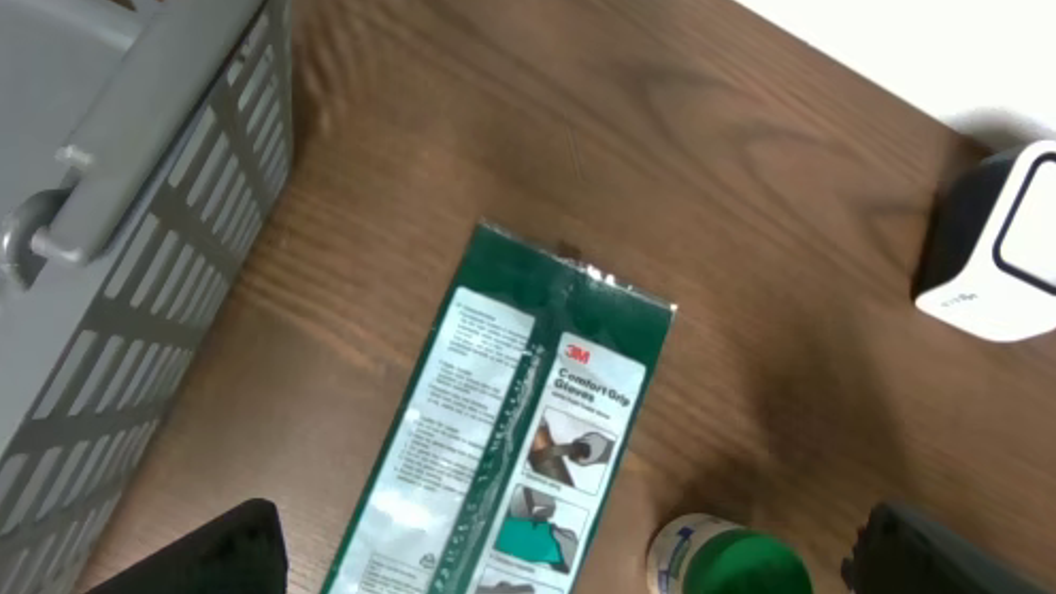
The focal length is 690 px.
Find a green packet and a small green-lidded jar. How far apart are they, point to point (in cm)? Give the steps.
Green packet: at (471, 529), depth ≈ 39.4 cm
Small green-lidded jar: at (727, 571), depth ≈ 35.8 cm
Gap across the image ≈ 13.8 cm
Depth gap = 39.4 - 35.8 = 3.6 cm
Distance = √(gap across the image² + depth gap²) = √(13.8² + 3.6²) = 14.3 cm
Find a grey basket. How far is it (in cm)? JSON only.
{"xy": [37, 47], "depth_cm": 36.8}
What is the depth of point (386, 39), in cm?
44.3
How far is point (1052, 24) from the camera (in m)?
0.426
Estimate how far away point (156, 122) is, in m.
0.141
